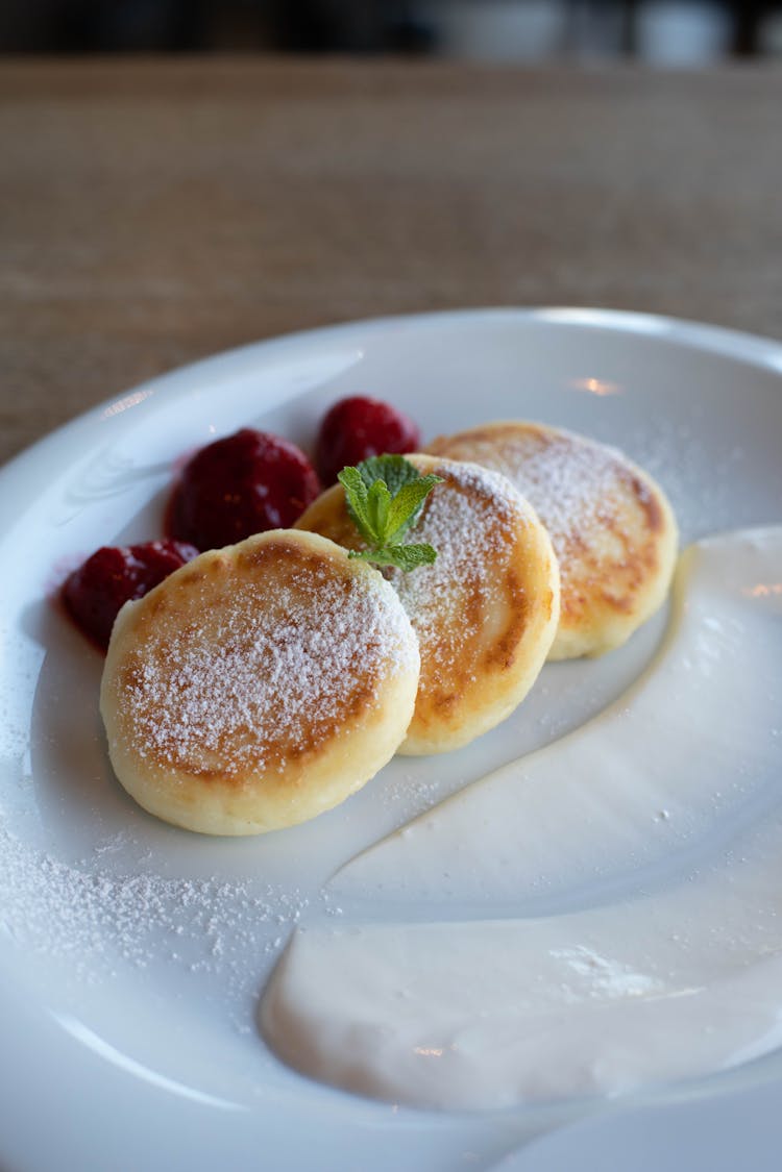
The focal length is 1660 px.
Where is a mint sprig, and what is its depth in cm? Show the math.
Pixel: (388, 509)
Edges: (375, 456), (401, 569)
Size in the image = sqrt((401 - 375)^2 + (569 - 456)^2) = 116 px
Real size ≈ 2.5 cm
Depth = focal length * real size / size in the image = 1660 * 2.5 / 116 = 35.8 cm
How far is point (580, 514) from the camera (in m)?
0.399
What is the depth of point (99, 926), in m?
0.326
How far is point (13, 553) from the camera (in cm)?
38.5
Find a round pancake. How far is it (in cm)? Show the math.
Pixel: (258, 684)
Edges: (118, 774), (396, 598)
Size in the image = sqrt((396 - 118)^2 + (774 - 598)^2) = 329 px
Real size ≈ 6.9 cm
Depth = focal length * real size / size in the image = 1660 * 6.9 / 329 = 34.8 cm
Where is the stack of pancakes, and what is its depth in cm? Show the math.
Pixel: (373, 643)
Edges: (111, 755), (663, 497)
Size in the image = sqrt((663 - 111)^2 + (755 - 497)^2) = 609 px
Real size ≈ 13.2 cm
Depth = focal length * real size / size in the image = 1660 * 13.2 / 609 = 36.0 cm
